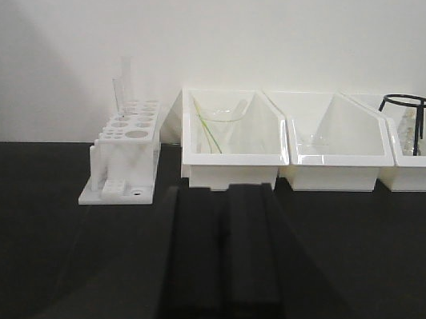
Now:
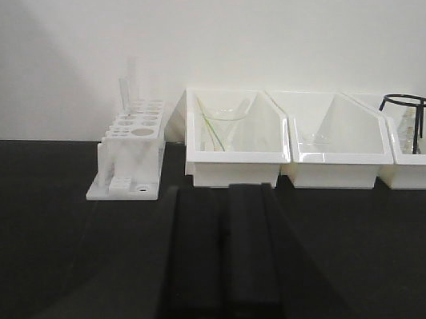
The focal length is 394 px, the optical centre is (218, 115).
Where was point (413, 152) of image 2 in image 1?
[414, 153]
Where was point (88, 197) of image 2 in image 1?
[80, 202]
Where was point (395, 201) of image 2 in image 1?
[397, 204]
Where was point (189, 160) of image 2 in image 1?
[185, 162]
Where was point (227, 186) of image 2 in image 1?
[224, 189]
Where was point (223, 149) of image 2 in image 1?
[220, 152]
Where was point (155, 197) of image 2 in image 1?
[150, 201]
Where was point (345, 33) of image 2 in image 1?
[344, 32]
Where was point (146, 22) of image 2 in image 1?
[141, 21]
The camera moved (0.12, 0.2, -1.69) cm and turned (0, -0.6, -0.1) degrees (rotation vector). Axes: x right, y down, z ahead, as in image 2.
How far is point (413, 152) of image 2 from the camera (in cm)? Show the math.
Match in image 1: (414, 153)
Lens distortion: small
With the camera's turn undone = (414, 153) rotated by (0, 0.6, 0.1) degrees = (419, 154)
Parallax in x = 419 - 413 = 6 px, too small to triangulate
Depth by eye: about 65.9 cm
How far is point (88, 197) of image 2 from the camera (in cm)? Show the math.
Match in image 1: (80, 202)
Lens distortion: small
With the camera's turn undone = (80, 202) rotated by (0, 0.6, 0.1) degrees = (84, 201)
Parallax in x = 84 - 88 = -4 px, too small to triangulate
Depth by eye: about 55.3 cm
